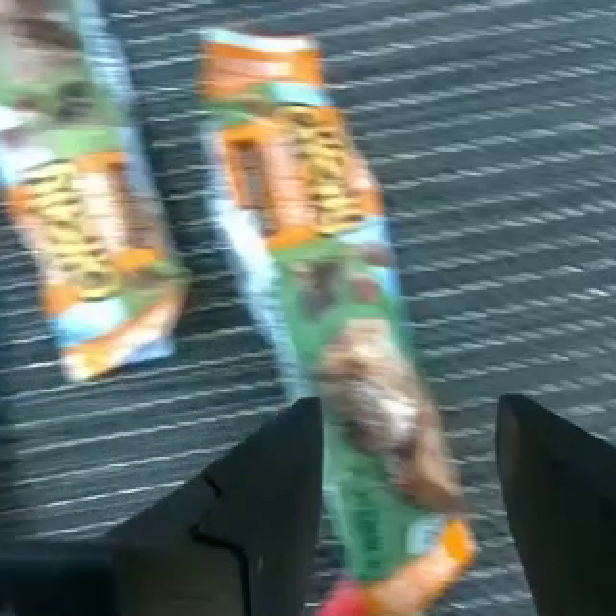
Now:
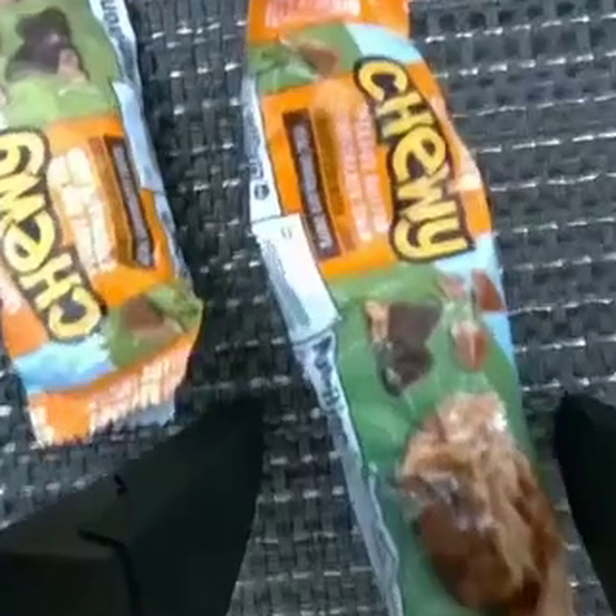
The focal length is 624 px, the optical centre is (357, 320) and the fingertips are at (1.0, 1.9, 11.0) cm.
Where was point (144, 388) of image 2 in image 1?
[148, 332]
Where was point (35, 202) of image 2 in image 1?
[72, 208]
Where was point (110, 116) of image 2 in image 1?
[119, 149]
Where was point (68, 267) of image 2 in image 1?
[94, 249]
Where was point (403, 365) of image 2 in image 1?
[319, 301]
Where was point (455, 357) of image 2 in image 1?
[354, 295]
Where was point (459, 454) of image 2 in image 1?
[360, 358]
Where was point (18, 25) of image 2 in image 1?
[57, 93]
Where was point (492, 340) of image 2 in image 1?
[380, 284]
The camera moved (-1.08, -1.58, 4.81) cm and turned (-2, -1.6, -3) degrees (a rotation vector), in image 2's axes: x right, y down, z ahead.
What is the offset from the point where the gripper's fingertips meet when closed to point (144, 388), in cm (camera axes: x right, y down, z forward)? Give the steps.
Match in image 1: (148, 332)
Lens distortion: small
Corrected for the turn = (148, 332) rotated by (2, 1.6, 3) degrees = (167, 300)
Parallax in y = 300 - 388 = -88 px
Pixels from centre = 300 - 320 = -20 px
Depth = (focal length * move down - pixels from centre * move ahead) / parallax = (624 * (-1.58) - (-20) * 4.81) / (-88) = (-985.92 - (-96.2)) / (-88) = -889.72 / (-88) = 10.1 cm
Right of the camera = (x - centre x) * depth / focal length = (144 - 357) * 10.1 / 624 = -3.4 cm
Down from the camera = (y - centre y) * depth / focal length = (388 - 320) * 10.1 / 624 = 1.1 cm
Offset = (right, down, depth) - fingertips = (-3.4, 1.1, 10.1) - (1.0, 1.9, 11.0) = (-4.4, -0.8, -0.9) cm
Is that point where the fingertips would close? maybe
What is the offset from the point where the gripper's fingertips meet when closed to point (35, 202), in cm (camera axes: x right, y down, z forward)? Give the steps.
Match in image 1: (72, 208)
Lens distortion: small
Corrected for the turn = (72, 208) rotated by (2, 1.6, 3) degrees = (98, 173)
Parallax in x = 98 - 35 = 63 px
Pixels from centre = 98 - 357 = -259 px
Depth = (focal length * move right - pixels from centre * move ahead) / parallax = (624 * (-1.08) - (-259) * 4.81) / 63 = (-673.92 - (-1245.79)) / 63 = 571.87 / 63 = 9.1 cm
Right of the camera = (x - centre x) * depth / focal length = (35 - 357) * 9.1 / 624 = -4.7 cm
Down from the camera = (y - centre y) * depth / focal length = (202 - 320) * 9.1 / 624 = -1.7 cm
Offset = (right, down, depth) - fingertips = (-4.7, -1.7, 9.1) - (1.0, 1.9, 11.0) = (-5.7, -3.6, -1.9) cm
Is that point where the fingertips would close? no
